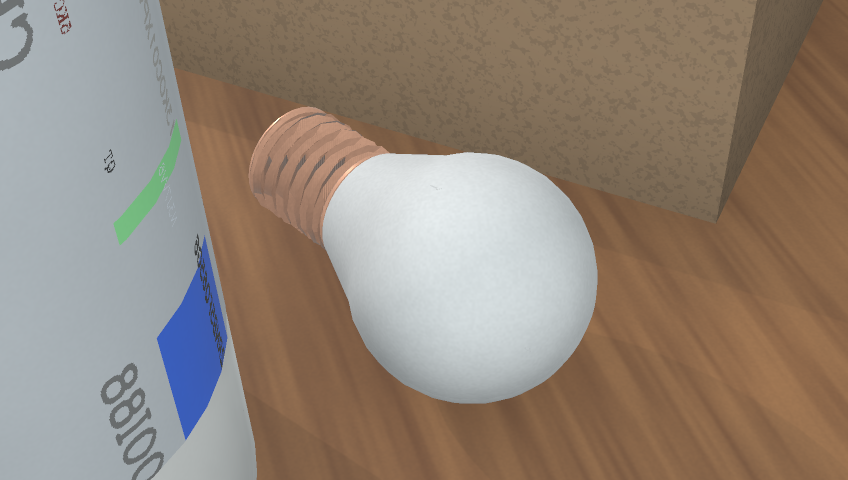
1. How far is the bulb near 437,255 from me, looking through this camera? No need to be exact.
about 21 cm
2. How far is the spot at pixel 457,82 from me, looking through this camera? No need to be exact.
about 29 cm
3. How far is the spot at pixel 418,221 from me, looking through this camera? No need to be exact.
about 21 cm
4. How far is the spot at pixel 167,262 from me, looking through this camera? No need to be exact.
about 17 cm
